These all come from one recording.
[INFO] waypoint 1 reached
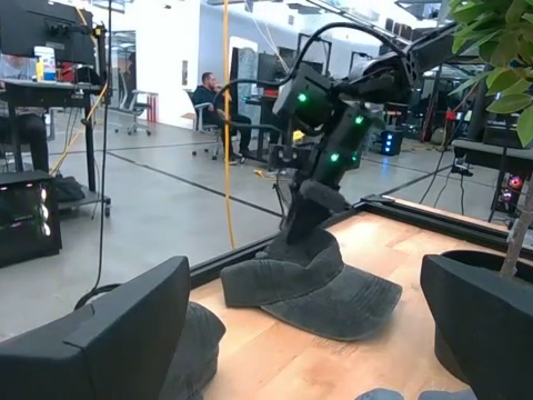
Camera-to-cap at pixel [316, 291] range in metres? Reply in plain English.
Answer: The camera is 0.40 m from the cap at pixel [316, 291].
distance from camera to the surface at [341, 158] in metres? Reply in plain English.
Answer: It's 0.46 m away.
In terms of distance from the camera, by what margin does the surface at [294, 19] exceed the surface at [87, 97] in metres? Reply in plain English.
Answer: The surface at [294, 19] sits 2.92 m further back.
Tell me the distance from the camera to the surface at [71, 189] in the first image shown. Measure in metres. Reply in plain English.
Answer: I'd say 2.59 m.
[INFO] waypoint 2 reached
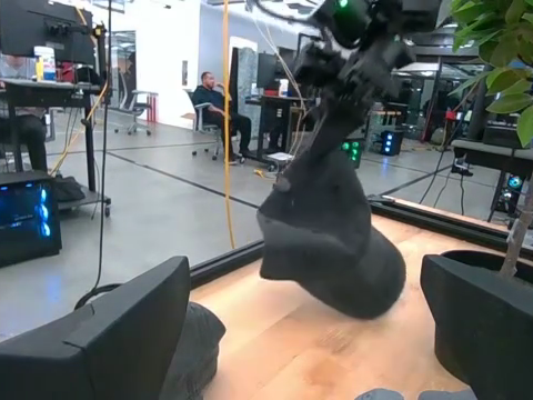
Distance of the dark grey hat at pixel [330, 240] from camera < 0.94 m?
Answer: yes
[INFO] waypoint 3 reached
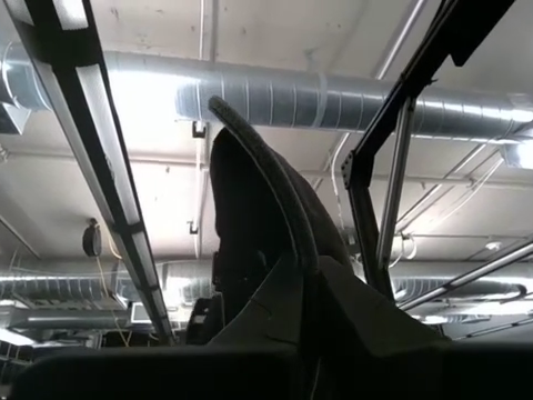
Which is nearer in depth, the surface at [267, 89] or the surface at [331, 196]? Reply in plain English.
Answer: The surface at [267, 89].
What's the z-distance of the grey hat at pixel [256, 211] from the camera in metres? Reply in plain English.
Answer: 0.13 m, roughly.
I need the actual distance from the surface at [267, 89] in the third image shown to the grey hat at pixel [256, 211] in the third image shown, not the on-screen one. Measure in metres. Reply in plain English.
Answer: Roughly 1.56 m.
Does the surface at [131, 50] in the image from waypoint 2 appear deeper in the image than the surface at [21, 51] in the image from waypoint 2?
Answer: yes
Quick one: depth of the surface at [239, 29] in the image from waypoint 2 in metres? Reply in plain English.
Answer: About 5.11 m from the camera.
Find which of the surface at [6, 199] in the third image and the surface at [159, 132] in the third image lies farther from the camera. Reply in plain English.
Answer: The surface at [6, 199] in the third image is further.
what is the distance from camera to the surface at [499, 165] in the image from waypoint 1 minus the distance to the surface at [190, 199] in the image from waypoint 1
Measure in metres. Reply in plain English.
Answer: Approximately -2.07 m.
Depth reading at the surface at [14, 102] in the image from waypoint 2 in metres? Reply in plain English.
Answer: 2.03 m, roughly.
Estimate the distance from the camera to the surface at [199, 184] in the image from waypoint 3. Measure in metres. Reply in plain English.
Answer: About 2.87 m from the camera.
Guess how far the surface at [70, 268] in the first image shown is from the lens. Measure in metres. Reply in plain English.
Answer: That's 1.98 m.
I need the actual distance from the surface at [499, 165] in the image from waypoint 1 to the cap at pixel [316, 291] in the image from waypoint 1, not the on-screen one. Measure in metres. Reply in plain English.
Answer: roughly 1.07 m
